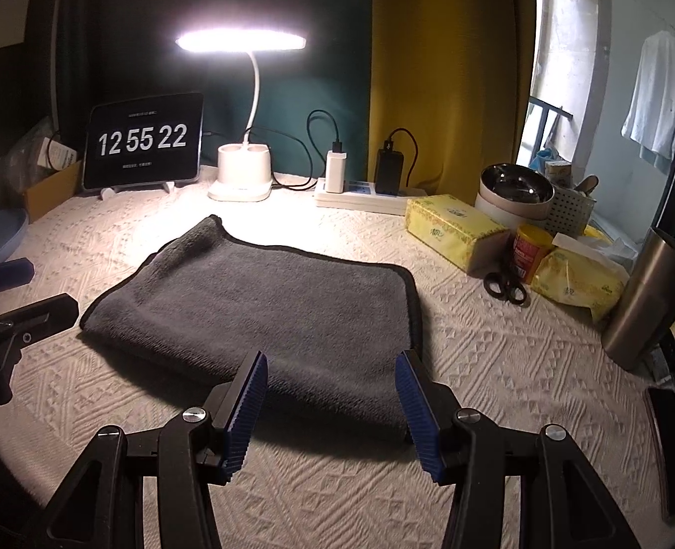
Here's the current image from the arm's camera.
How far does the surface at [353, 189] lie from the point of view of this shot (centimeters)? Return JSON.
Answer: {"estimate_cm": 48.3}
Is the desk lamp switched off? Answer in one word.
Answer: No
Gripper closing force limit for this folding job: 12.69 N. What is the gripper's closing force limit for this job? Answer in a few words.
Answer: 12.69 N
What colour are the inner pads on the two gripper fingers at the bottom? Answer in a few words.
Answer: Dark blue
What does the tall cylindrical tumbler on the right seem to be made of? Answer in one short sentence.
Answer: It seems to be made of brushed metal.
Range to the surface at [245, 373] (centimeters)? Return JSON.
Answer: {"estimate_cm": 9.8}
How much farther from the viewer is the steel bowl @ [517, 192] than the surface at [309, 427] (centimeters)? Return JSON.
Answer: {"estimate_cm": 21.9}
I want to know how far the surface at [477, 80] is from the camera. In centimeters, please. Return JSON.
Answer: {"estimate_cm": 36.6}
